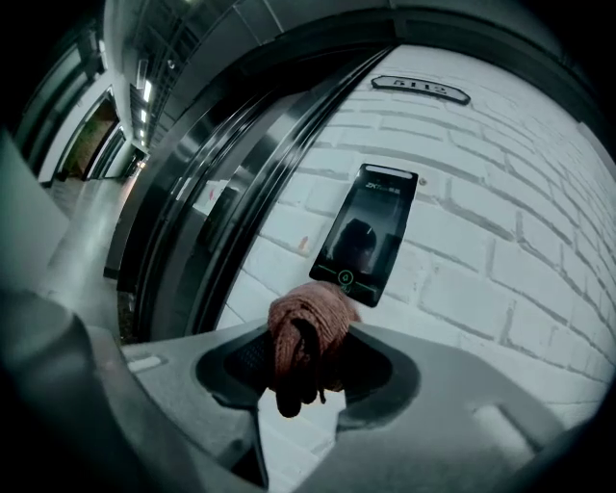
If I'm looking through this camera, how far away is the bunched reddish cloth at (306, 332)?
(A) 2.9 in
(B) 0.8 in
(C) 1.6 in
A
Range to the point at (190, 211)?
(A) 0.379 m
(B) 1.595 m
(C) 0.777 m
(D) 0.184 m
C
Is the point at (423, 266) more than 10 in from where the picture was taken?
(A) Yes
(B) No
B
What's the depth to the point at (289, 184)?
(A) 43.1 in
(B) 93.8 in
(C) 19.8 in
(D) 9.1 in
D
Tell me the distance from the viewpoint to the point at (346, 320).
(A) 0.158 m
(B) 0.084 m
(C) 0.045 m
B
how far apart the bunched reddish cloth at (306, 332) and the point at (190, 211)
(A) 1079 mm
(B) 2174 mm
A
